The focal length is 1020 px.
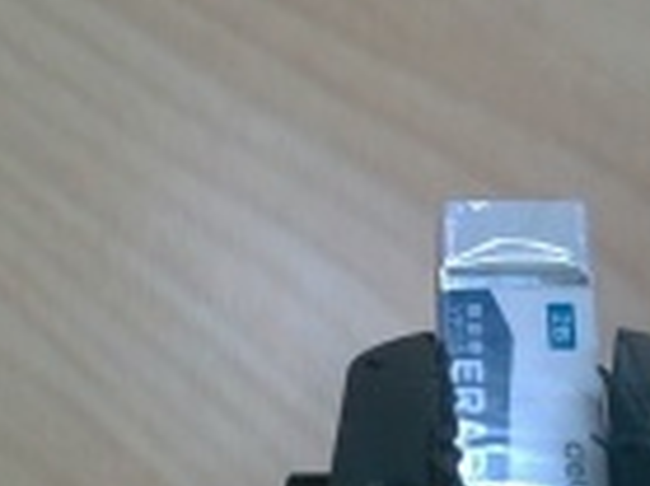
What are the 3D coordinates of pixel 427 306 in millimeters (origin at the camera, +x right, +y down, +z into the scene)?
(16, 10, 159)

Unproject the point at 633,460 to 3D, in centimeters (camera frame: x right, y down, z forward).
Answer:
(2.5, 1.8, 7.9)

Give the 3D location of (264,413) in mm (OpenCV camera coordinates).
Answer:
(-9, 26, 153)

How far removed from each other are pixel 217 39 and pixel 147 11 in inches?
0.69

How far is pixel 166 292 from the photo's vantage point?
0.555 ft

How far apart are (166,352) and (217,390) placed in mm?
11

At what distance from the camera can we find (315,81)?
0.191m

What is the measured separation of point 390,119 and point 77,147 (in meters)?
0.057

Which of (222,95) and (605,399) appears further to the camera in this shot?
(222,95)

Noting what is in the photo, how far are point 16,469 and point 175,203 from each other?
0.052 m

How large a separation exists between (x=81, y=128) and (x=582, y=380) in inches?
5.11

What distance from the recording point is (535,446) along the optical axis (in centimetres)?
8.5

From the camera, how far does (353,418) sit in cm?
8.3

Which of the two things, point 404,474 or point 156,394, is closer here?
point 404,474

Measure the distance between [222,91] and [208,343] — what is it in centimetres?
5.3

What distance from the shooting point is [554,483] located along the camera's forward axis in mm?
83

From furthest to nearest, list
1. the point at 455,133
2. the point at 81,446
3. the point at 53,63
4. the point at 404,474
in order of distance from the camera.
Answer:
the point at 53,63, the point at 455,133, the point at 81,446, the point at 404,474

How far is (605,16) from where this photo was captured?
0.616 feet

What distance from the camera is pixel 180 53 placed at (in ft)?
0.659

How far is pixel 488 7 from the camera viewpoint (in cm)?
19.4

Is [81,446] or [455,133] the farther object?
[455,133]

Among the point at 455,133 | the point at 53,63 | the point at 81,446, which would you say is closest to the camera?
the point at 81,446

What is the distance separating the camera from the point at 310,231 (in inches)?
6.73
